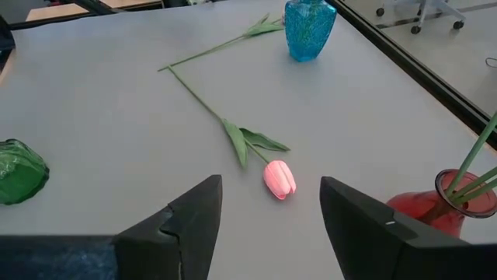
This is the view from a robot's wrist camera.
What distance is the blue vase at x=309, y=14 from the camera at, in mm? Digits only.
394
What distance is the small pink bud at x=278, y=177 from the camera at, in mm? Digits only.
294
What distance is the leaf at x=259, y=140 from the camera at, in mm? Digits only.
355
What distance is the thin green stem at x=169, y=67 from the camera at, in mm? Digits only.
468
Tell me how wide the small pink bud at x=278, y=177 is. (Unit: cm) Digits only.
3.1
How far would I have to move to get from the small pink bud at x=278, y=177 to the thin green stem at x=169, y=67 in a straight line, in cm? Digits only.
31.1
